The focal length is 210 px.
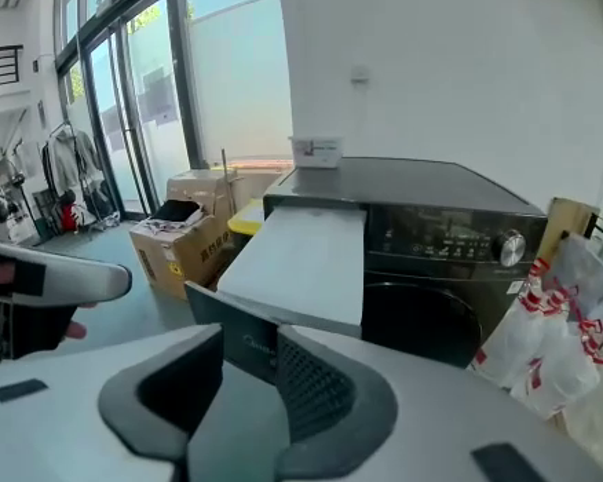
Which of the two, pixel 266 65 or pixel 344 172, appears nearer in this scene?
pixel 344 172

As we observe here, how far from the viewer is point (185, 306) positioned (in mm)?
1112

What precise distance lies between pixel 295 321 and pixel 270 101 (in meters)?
1.452

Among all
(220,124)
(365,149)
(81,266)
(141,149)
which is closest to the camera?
(81,266)

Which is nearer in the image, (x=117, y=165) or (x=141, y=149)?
(x=141, y=149)

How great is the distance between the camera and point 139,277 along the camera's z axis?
1.283 meters

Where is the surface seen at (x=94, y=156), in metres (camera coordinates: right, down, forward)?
(-2.532, -1.057, 1.646)

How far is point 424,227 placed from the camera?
0.342m

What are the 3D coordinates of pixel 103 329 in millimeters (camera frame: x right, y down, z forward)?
(-1162, 585, 860)

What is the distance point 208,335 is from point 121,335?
1.341m

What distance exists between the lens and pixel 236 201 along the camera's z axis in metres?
1.289

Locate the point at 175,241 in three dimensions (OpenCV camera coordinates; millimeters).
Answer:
(-638, 11, 931)

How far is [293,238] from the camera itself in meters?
0.323

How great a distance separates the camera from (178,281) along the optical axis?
106.8 cm

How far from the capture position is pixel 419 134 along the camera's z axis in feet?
3.168

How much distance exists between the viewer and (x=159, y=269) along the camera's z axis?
1.081m

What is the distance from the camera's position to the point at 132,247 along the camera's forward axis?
163.7 cm

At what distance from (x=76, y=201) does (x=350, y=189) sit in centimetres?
330.6

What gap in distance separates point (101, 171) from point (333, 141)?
116.76 inches

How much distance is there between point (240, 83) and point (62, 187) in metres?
2.476

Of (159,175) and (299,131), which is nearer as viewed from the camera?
(299,131)

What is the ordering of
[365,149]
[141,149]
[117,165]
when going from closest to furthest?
[365,149] < [141,149] < [117,165]

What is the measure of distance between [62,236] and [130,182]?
1515mm
